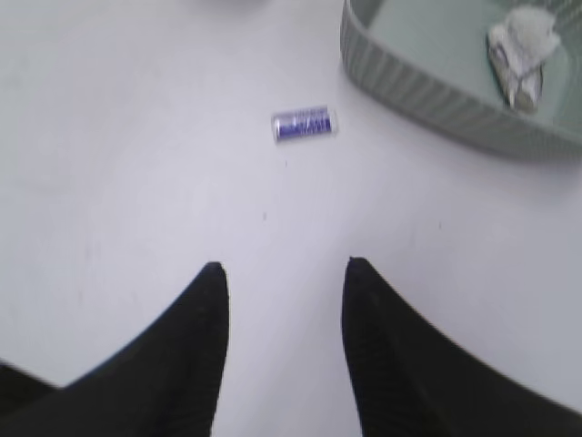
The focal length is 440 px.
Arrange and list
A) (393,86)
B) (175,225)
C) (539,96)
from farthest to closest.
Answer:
1. (539,96)
2. (175,225)
3. (393,86)

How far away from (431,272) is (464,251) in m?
0.030

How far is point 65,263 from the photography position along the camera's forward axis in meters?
0.312

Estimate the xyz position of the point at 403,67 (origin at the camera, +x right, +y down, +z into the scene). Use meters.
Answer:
(0.065, -0.079, 0.264)

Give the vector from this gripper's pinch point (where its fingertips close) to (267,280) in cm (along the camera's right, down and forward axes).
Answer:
(-1.7, 3.1, 20.0)

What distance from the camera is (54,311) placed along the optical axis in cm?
30.8

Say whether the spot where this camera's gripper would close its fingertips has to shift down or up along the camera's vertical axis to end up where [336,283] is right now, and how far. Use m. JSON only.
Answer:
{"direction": "down", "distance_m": 0.034}

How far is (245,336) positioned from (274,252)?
2.44 inches

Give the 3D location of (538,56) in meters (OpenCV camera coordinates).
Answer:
(0.181, -0.107, 0.331)

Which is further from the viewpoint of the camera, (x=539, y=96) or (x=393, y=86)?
(x=539, y=96)

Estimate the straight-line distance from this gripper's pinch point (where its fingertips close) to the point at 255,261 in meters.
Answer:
0.204

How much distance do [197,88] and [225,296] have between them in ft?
0.834

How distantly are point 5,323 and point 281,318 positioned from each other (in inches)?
7.39

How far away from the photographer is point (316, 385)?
0.316 m

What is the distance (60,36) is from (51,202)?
0.123m

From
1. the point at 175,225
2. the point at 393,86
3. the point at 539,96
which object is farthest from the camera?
the point at 539,96

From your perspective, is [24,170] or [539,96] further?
[539,96]

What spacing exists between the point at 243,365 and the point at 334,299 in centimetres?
7.8

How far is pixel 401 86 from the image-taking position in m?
0.288

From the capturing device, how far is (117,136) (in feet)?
1.068

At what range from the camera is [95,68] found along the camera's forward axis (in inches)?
13.00

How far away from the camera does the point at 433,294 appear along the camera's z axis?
1.083ft

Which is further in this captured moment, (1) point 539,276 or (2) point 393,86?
(1) point 539,276

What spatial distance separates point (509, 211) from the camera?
343 mm

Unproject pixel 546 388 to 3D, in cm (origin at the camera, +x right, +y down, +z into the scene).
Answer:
(18.6, 13.6, 32.9)

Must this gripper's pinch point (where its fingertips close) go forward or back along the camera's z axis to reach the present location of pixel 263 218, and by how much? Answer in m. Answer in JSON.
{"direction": "forward", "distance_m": 0.206}

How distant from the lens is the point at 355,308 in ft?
0.347
